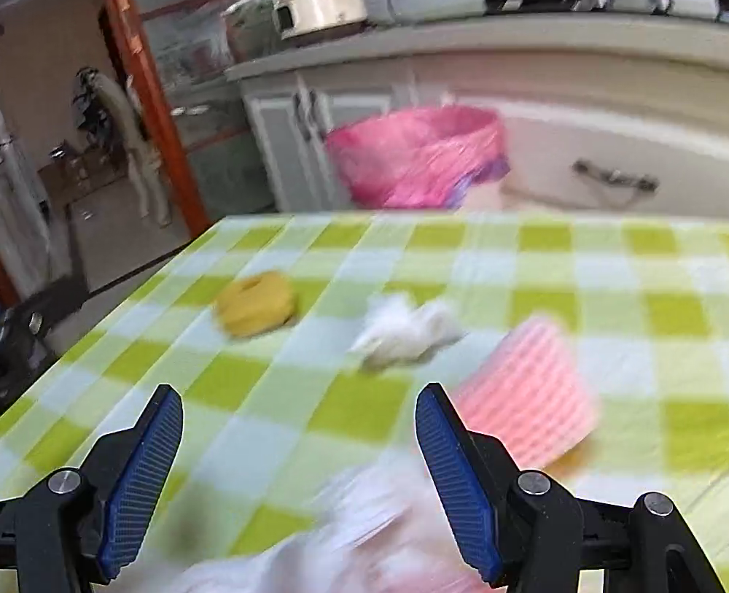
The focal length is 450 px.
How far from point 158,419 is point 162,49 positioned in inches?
59.83

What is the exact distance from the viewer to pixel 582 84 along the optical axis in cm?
49.2

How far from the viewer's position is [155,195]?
2488 mm

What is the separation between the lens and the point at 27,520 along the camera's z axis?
5.7cm

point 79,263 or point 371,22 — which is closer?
point 371,22

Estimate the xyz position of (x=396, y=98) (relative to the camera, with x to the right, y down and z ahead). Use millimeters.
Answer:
(68, -371, 793)

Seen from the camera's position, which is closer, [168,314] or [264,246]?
[168,314]

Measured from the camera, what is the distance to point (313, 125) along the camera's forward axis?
3.471 ft

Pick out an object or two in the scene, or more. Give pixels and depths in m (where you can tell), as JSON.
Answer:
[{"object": "crumpled white tissue", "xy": [406, 332], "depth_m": 0.299}, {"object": "blurred white-and-pink wrapper", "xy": [369, 589]}, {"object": "pink foam net", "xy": [526, 390]}]

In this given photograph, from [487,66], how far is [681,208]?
1.127 feet

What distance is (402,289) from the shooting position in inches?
15.54

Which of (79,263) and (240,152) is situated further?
(79,263)

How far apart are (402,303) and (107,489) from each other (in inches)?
9.94

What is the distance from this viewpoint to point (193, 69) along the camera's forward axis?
4.301ft

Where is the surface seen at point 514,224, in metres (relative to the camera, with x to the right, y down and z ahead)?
(0.158, -0.073, 0.449)

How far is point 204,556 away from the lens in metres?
0.209

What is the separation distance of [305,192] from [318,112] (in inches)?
12.35

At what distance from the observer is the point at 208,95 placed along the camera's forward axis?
4.530 feet
